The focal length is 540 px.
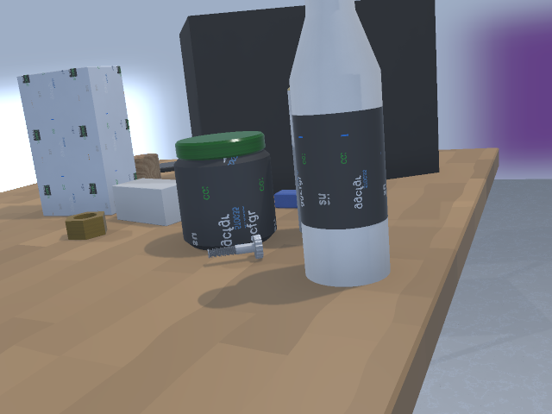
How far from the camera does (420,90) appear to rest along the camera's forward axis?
2.267ft

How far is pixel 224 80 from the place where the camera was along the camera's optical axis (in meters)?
0.634

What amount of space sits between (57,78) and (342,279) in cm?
44.6

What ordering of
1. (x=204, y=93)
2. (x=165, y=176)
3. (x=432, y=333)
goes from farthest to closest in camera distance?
1. (x=165, y=176)
2. (x=204, y=93)
3. (x=432, y=333)

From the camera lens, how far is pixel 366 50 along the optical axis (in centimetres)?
34.3

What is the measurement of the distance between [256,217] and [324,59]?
170mm

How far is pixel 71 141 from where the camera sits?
64.0 cm

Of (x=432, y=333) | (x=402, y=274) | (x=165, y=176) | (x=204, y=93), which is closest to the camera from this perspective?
(x=432, y=333)

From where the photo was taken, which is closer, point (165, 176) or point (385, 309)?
point (385, 309)

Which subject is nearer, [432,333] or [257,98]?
[432,333]

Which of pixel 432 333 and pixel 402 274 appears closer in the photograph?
pixel 432 333

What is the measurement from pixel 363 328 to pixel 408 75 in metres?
0.457

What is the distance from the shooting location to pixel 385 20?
66.2 cm

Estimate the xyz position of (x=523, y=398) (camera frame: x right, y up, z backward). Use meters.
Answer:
(0.784, -0.610, -1.779)

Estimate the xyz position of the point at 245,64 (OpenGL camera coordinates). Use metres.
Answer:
(-0.036, 0.168, -0.636)

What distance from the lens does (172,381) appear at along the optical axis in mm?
265

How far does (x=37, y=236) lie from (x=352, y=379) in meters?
0.441

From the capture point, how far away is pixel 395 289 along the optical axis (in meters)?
0.355

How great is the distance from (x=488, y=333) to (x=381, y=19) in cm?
186.0

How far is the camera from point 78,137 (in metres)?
0.636

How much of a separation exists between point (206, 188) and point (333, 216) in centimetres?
13.6

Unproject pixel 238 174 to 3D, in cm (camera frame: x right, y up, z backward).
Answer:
(-3.1, 2.7, -45.1)

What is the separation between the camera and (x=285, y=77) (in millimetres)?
649
